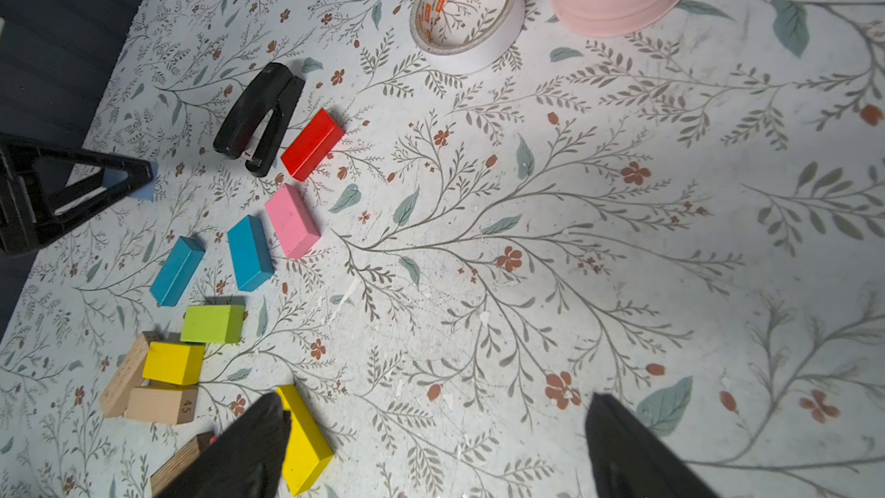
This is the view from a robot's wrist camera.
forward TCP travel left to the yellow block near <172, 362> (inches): 6.6
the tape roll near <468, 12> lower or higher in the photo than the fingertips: higher
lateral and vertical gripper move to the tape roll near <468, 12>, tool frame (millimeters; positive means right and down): +22, -87
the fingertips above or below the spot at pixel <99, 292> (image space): below
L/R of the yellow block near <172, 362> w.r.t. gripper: left
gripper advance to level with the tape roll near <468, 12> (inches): 11.3
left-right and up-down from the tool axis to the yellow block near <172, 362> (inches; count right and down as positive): -9.5, +6.9
